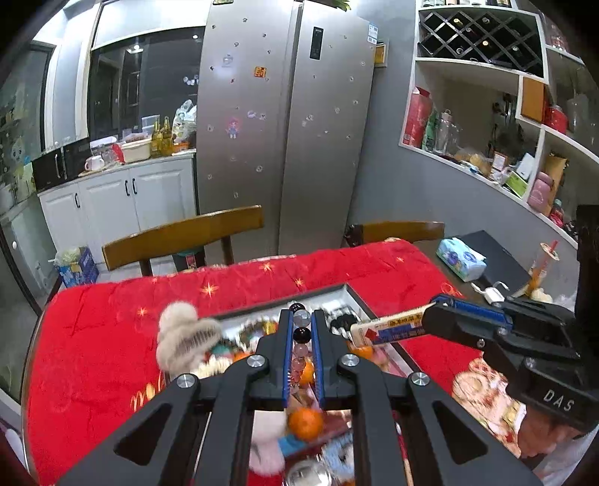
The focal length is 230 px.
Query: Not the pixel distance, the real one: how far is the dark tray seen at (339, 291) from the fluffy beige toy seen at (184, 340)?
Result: 263 millimetres
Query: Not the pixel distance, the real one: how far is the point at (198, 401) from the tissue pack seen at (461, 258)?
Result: 652 millimetres
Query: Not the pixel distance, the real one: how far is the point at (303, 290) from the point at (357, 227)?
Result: 320 millimetres
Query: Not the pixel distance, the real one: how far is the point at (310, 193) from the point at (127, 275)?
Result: 1410 millimetres
